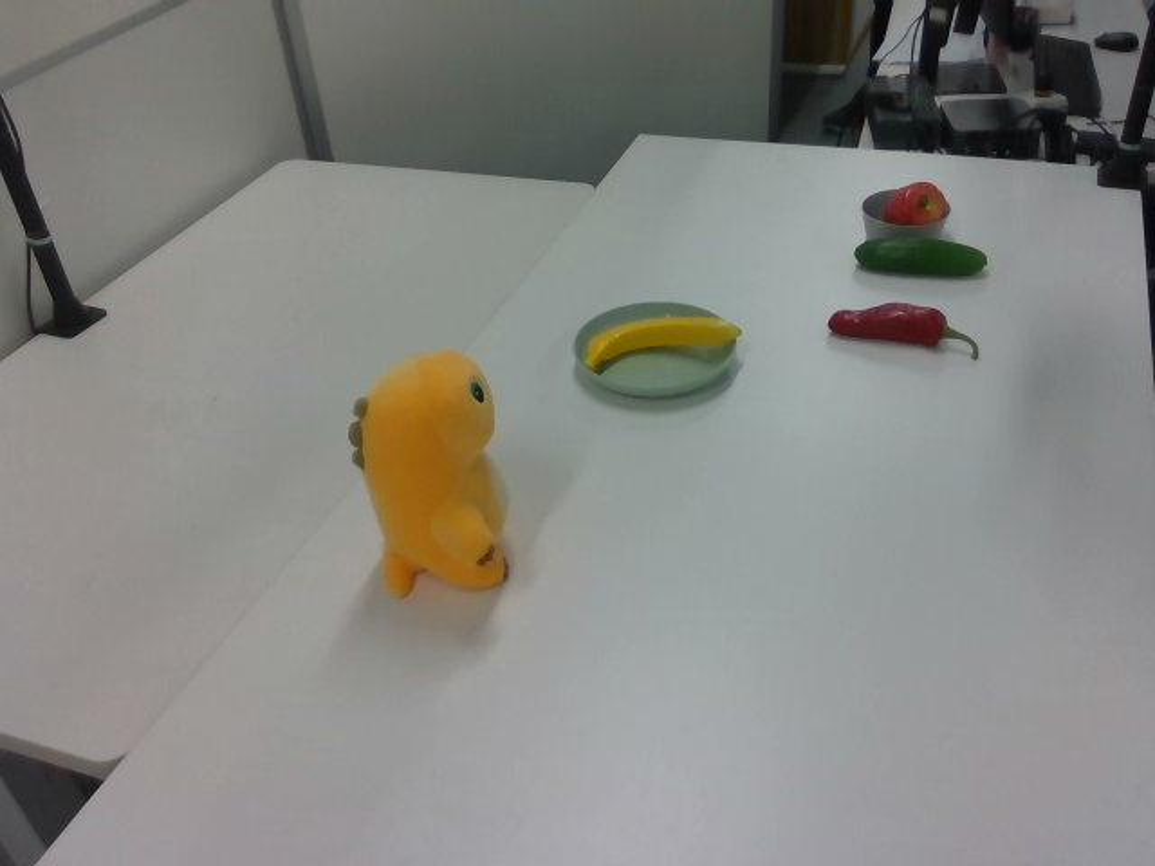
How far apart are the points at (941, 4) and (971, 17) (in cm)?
11.6
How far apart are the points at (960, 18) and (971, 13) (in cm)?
1.2
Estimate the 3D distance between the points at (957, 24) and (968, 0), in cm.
2.5
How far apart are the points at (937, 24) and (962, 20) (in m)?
0.100
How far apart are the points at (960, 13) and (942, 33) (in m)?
0.094
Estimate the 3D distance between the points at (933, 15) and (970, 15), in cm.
10.1
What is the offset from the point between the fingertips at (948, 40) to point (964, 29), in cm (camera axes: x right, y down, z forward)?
2.7, -2.2, 2.8
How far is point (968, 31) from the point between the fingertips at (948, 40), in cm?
4.5
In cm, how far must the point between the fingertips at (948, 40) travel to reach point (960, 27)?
4.5
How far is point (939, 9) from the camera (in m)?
1.077
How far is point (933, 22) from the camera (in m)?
1.085
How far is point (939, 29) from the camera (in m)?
1.085
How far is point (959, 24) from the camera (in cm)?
116.6
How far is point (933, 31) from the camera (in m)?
1.090
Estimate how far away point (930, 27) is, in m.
1.089
